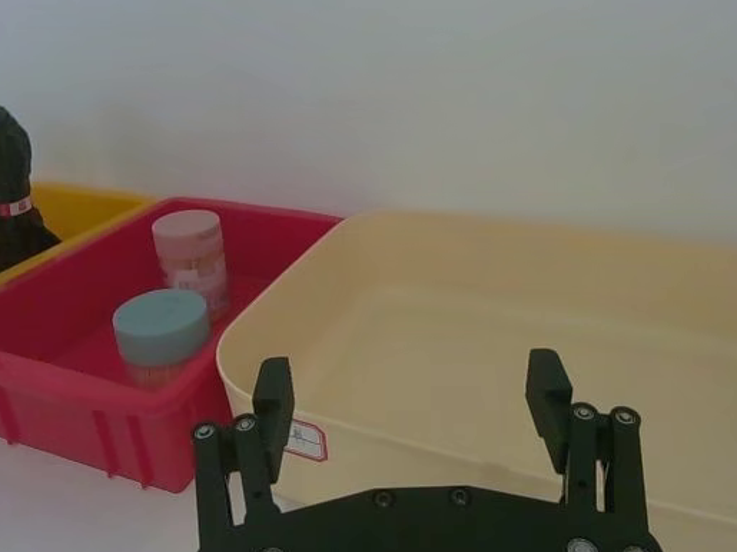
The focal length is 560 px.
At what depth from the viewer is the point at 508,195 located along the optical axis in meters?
0.44

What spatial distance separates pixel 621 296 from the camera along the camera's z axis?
16.94 inches

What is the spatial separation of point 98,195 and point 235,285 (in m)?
0.16

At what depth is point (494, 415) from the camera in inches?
14.50

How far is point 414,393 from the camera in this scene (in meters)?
0.39

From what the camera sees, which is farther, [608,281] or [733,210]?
[608,281]

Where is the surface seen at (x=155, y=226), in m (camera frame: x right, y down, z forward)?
(-0.160, -0.037, 0.426)

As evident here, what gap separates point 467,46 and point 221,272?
250 millimetres

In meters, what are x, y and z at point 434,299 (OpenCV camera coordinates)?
(0.056, 0.020, 0.477)

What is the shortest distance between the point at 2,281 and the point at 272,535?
0.35m

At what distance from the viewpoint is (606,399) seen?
374 mm

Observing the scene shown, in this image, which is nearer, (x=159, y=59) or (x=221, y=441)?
(x=221, y=441)

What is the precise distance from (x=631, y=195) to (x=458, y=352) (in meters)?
0.17

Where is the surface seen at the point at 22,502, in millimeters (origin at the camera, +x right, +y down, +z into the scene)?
(-189, 124, 317)

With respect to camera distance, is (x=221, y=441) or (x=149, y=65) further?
(x=149, y=65)

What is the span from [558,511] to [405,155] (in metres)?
0.37

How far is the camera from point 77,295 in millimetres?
425

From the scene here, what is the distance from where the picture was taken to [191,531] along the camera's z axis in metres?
0.30

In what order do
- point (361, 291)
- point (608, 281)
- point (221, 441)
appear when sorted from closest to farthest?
point (221, 441)
point (608, 281)
point (361, 291)

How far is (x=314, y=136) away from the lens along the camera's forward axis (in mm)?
469

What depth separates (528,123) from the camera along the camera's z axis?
40.2cm

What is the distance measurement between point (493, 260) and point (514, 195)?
0.186ft

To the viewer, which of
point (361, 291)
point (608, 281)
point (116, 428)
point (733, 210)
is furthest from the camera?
point (361, 291)
